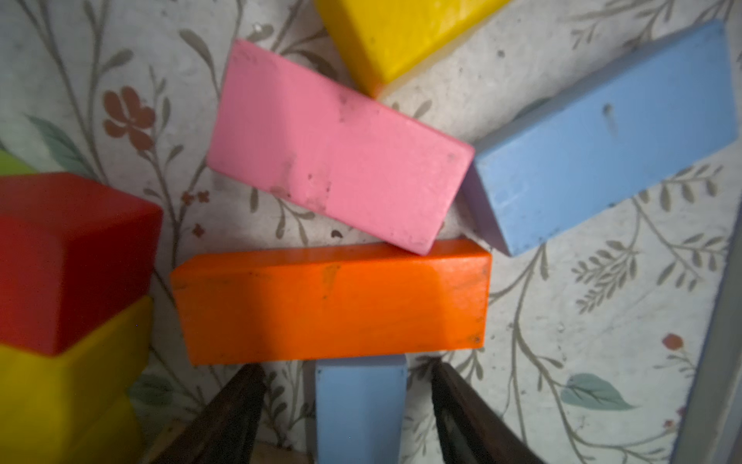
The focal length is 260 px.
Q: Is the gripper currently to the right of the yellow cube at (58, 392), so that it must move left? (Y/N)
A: Y
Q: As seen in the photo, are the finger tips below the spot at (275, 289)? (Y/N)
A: Y.
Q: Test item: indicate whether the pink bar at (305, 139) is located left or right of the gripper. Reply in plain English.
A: In the photo, the pink bar at (305, 139) is found to the left of the gripper.
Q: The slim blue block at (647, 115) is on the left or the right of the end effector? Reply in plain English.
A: The slim blue block at (647, 115) is positioned to the gripper's right.
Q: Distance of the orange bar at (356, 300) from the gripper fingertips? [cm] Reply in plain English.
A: The gap from the gripper tips to the orange bar at (356, 300) is around 3.9 cm.
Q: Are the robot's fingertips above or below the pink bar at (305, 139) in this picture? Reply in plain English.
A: In the picture, the robot's fingertips are below the pink bar at (305, 139).
